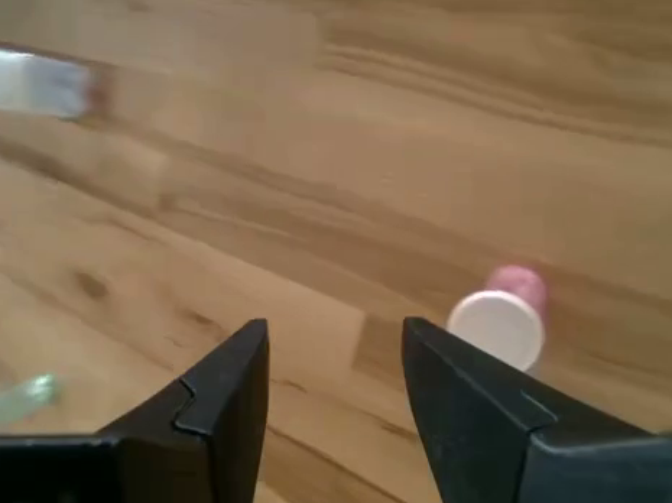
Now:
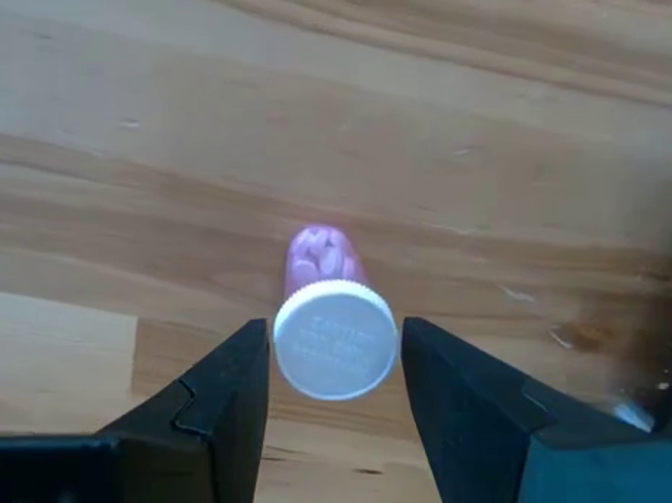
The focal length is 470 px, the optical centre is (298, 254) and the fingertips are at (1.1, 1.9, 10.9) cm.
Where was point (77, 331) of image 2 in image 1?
[325, 314]
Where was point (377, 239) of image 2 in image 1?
[568, 285]
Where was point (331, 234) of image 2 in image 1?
[527, 274]
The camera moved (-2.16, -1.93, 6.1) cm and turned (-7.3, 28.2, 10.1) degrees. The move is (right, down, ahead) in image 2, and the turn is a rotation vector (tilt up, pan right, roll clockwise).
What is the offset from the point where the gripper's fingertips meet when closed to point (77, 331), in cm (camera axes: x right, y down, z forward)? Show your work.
Same point in image 1: (325, 314)
Lens distortion: small
Corrected for the turn = (325, 314) rotated by (7.3, -28.2, -10.1) degrees = (88, 272)
Shift in y = 272 − 331 = -59 px
Pixels from centre = 272 − 254 = 18 px
Depth = (focal length × move down − pixels from centre × move ahead) / shift = (470 × (-1.93) − 18 × 6.1) / (-59) = (-907.1 − 109.8) / (-59) = -1016.9 / (-59) = 17.2 cm
Right of the camera = (x − centre x) × depth / focal length = (77 − 298) × 17.2 / 470 = -8.1 cm
Down from the camera = (y − centre y) × depth / focal length = (331 − 254) × 17.2 / 470 = 2.8 cm
From the fingertips = (right, down, depth) − fingertips = (-8.1, 2.8, 17.2) − (1.1, 1.9, 10.9) = (-9.2, 0.9, 6.3) cm
Between the fingers? no
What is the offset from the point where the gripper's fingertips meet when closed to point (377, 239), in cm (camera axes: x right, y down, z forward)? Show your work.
Same point in image 1: (568, 285)
Lens distortion: small
Corrected for the turn = (568, 285) rotated by (7.3, -28.2, -10.1) degrees = (309, 201)
Shift in x = 309 − 377 = -68 px
Pixels from centre = 309 − 298 = 11 px
Depth = (focal length × move right − pixels from centre × move ahead) / shift = (470 × (-2.16) − 11 × 6.1) / (-68) = (-1015.2 − 67.1) / (-68) = -1082.3 / (-68) = 15.9 cm
Right of the camera = (x − centre x) × depth / focal length = (377 − 298) × 15.9 / 470 = 2.7 cm
Down from the camera = (y − centre y) × depth / focal length = (239 − 254) × 15.9 / 470 = -0.5 cm
From the fingertips = (right, down, depth) − fingertips = (2.7, -0.5, 15.9) − (1.1, 1.9, 10.9) = (1.6, -2.4, 5.0) cm
Between the fingers? no
